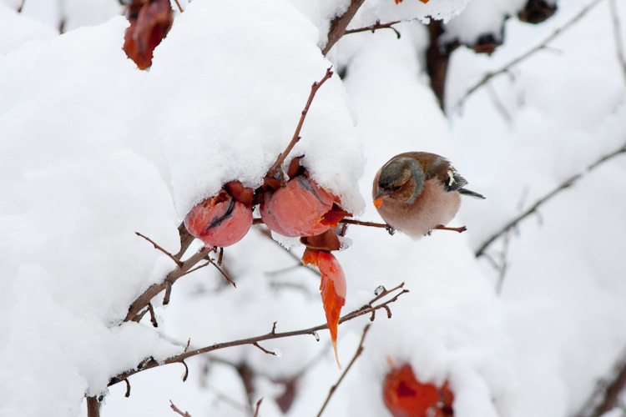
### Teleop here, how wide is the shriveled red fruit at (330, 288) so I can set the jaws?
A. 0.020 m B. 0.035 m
A

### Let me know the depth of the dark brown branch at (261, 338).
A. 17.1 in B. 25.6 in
B

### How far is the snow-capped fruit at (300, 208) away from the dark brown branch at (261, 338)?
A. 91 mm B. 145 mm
B

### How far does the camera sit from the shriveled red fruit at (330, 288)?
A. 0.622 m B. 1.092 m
A

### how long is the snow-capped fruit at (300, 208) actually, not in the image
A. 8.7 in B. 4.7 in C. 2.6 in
C

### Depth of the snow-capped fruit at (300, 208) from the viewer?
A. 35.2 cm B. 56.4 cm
B

